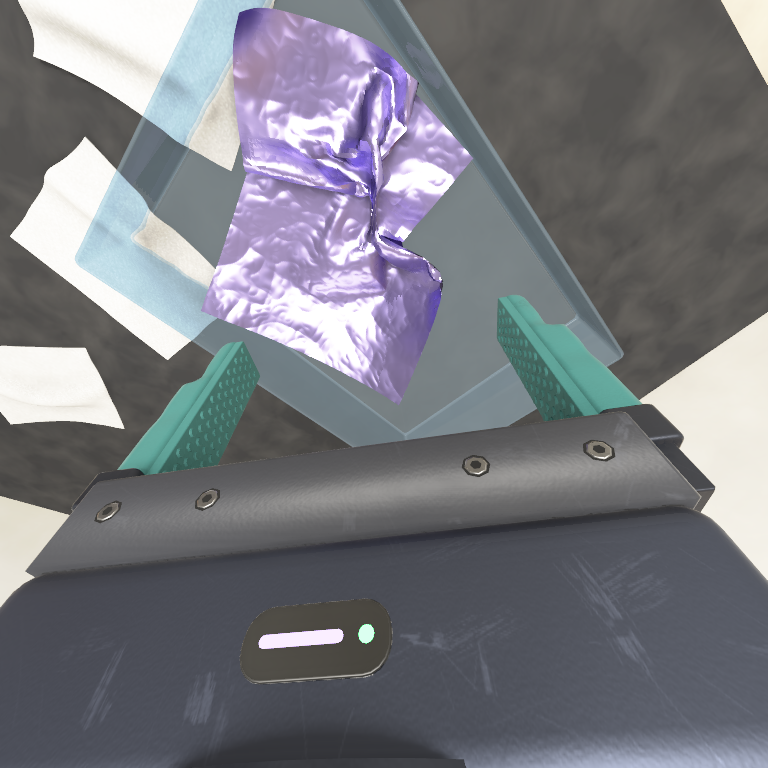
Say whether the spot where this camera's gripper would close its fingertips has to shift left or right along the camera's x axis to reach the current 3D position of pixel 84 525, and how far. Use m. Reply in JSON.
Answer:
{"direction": "left", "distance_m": 0.051}

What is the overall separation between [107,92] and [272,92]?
0.14 metres

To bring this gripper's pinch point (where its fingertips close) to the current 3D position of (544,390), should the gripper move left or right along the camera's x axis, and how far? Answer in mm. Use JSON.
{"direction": "right", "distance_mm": 55}

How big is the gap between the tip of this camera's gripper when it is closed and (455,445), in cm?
9.5

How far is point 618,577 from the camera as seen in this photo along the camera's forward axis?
0.04m

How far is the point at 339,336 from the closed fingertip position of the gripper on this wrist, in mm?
236

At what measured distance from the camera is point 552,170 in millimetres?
311

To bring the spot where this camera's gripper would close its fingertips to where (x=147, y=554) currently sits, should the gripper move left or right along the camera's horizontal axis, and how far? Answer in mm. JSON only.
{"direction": "left", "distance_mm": 34}

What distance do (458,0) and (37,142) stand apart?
36.4cm

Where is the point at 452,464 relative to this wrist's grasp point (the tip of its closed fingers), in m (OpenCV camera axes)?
(0.018, 0.034, -0.091)

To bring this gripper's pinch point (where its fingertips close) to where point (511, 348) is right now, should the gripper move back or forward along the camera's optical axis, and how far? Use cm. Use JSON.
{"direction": "back", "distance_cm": 2.2}

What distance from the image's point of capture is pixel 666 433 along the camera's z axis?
71 millimetres

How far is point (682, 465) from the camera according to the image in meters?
0.07

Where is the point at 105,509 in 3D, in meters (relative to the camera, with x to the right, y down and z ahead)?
(-0.055, 0.025, 0.066)

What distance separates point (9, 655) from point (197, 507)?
0.03 m

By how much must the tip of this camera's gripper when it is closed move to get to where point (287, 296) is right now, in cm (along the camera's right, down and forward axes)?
(-9.9, -7.5, 21.4)

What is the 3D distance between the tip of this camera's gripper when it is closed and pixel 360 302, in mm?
234

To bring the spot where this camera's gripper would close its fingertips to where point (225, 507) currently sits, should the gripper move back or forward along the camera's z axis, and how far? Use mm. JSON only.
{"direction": "back", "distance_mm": 89}

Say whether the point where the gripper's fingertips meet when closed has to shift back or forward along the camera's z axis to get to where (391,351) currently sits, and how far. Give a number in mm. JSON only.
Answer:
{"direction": "forward", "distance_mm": 214}

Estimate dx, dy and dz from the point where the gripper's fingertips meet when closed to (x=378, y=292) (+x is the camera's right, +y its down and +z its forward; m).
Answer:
(0.000, -0.080, 0.218)
